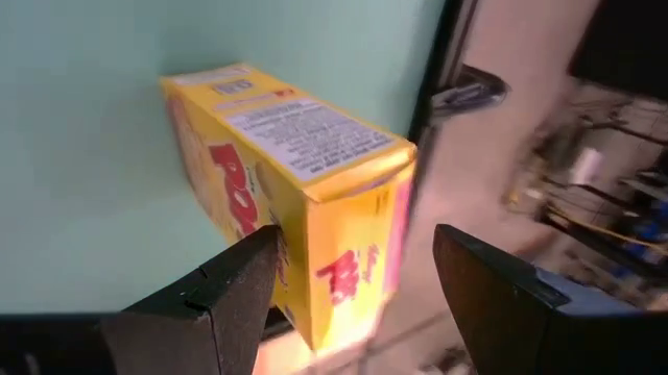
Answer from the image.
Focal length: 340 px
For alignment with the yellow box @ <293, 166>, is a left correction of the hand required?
Yes.

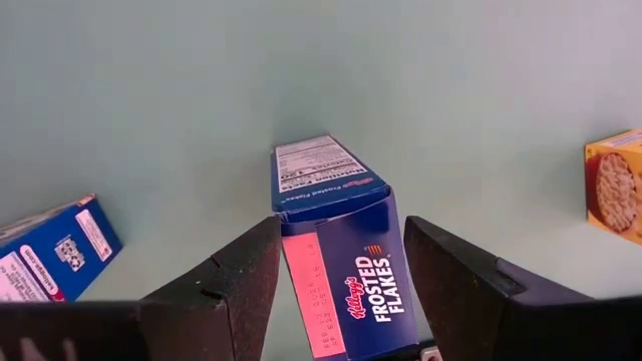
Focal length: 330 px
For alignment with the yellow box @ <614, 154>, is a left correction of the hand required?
No.

